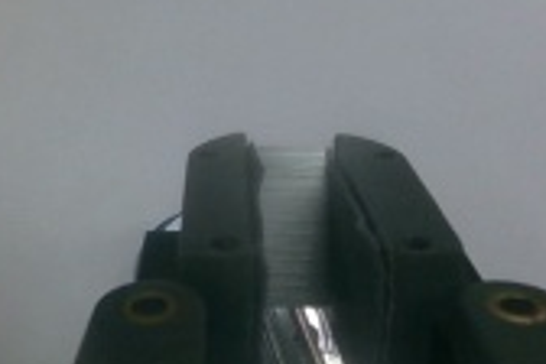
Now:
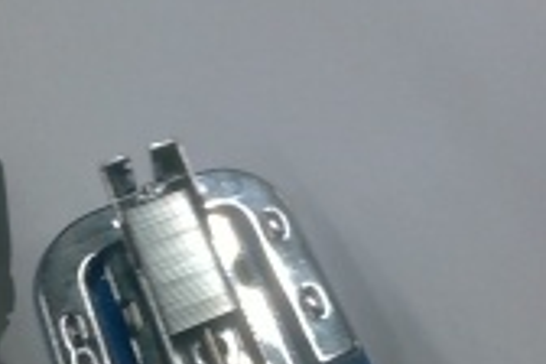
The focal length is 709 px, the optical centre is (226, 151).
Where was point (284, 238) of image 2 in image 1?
moved
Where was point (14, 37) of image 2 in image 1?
[113, 39]
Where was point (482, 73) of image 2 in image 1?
[540, 103]
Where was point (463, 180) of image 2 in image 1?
[518, 200]
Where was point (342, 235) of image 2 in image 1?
hidden
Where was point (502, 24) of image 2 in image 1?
out of view
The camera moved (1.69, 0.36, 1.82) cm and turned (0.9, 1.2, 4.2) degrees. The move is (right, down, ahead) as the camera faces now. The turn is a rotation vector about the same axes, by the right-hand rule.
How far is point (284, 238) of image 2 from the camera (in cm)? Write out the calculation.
In image 1: it moved, so can't triangulate
Depth by eye ≈ 14.1 cm
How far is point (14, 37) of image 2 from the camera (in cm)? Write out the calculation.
In image 1: (113, 39)
Lens distortion: small
Without the rotation = (113, 39) rotated by (-0.9, -1.2, -4.2) degrees = (90, 59)
Parallax in x = 90 - 14 = 76 px
Pixels from centre = 90 - 226 = -136 px
Depth = (focal length * move right - pixels from centre * move ahead) / parallax = (709 * 1.69 - (-136) * 1.82) / 76 = (1198.21 - (-247.52)) / 76 = 1445.73 / 76 = 19.0 cm
